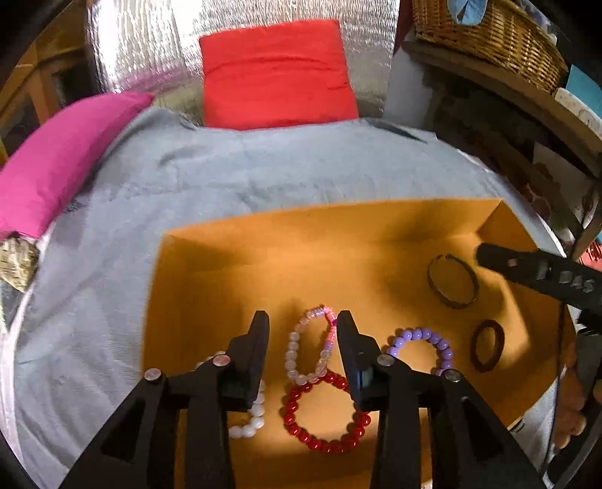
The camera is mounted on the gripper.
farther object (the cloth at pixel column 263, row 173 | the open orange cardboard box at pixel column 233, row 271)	The cloth.
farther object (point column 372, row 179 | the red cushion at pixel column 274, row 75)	The red cushion at pixel column 274, row 75.
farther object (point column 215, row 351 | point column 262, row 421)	Point column 215, row 351.
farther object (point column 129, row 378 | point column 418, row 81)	Point column 418, row 81.
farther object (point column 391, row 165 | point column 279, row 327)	Point column 391, row 165.
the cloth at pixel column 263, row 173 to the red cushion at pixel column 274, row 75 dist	36.0 centimeters.
